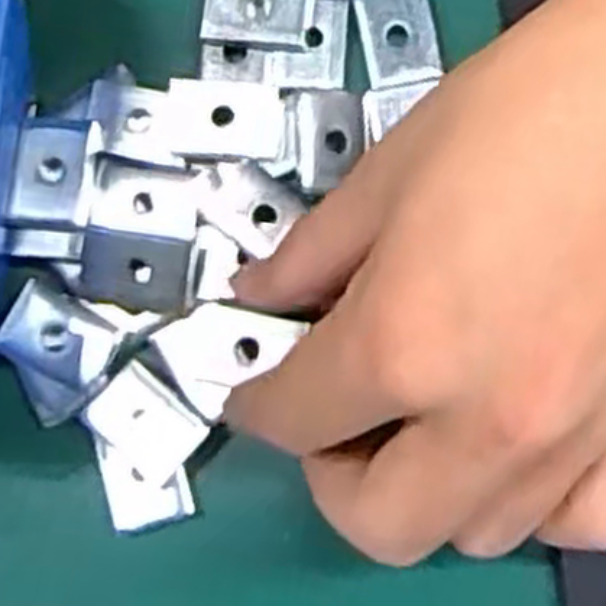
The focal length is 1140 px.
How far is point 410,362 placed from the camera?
20.9 cm

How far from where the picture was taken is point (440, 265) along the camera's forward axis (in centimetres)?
20.7

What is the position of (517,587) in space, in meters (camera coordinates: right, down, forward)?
(0.052, 0.069, 0.282)

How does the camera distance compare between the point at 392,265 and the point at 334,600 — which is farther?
the point at 334,600

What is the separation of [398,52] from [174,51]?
61mm

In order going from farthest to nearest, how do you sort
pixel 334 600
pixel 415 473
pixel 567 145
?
pixel 334 600 → pixel 415 473 → pixel 567 145

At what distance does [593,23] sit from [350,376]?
80 millimetres

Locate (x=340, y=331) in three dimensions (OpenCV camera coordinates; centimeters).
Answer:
(0.7, 0.5, 22.0)

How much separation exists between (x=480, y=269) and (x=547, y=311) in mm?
15

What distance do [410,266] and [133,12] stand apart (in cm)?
14.0

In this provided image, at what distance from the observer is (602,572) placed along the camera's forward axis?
10.94 inches

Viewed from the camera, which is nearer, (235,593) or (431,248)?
(431,248)

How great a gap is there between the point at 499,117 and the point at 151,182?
11.6 centimetres

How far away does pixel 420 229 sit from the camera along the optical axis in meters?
0.210

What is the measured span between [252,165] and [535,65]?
10.4 centimetres

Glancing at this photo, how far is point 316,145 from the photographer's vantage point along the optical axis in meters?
0.292

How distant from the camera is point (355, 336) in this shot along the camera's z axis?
21.6 centimetres

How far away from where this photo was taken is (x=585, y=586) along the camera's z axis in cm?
27.8

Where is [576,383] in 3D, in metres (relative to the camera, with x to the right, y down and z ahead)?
(0.051, 0.015, 0.212)

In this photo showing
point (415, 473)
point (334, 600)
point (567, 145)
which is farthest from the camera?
point (334, 600)

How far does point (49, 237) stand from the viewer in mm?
295

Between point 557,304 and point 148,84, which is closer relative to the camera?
point 557,304

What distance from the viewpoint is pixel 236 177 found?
296 millimetres
